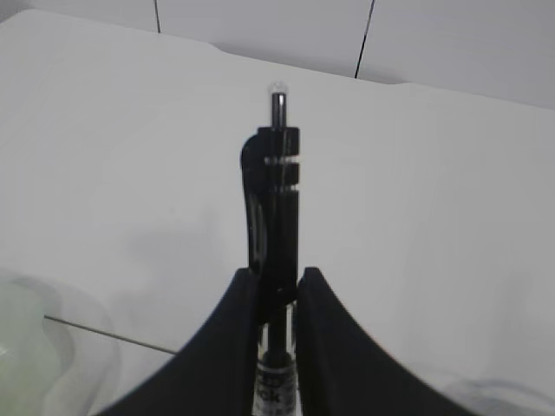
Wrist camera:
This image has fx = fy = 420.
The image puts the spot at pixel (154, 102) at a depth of 27.1 in.
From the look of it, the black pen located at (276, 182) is 4.2 in from the camera.
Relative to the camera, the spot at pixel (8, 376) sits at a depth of 15.0 in.
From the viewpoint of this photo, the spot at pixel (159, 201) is 21.4 in away.
